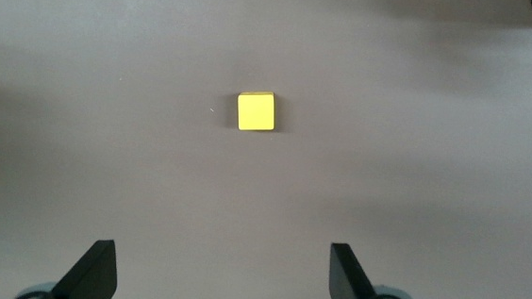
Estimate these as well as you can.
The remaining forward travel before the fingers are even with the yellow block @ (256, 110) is 354 millimetres.
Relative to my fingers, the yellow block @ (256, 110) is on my right.
